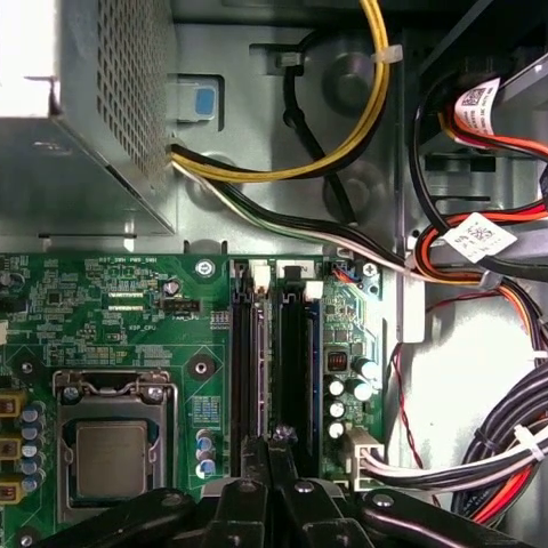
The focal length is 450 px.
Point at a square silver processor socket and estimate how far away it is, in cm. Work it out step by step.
Position in the image: (111, 450)
Opposite edges: (111, 421), (111, 498)
Span in pixels = 498 - 421 = 77 px
Physical span ~ 3.2 cm
Distance from the camera = focal length * physical span / span in pixels = 450 * 3.2 / 77 = 18.7 cm
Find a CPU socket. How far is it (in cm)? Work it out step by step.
Position in the image: (119, 428)
Opposite edges: (57, 447), (177, 442)
Span in pixels = sqrt((177 - 57)**2 + (447 - 442)**2) = 120 px
Physical span ~ 5.0 cm
Distance from the camera = focal length * physical span / span in pixels = 450 * 5.0 / 120 = 18.8 cm
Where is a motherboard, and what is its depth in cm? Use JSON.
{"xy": [53, 387], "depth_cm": 19.2}
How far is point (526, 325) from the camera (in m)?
0.169
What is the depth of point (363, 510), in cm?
9.2
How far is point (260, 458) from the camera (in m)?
0.117
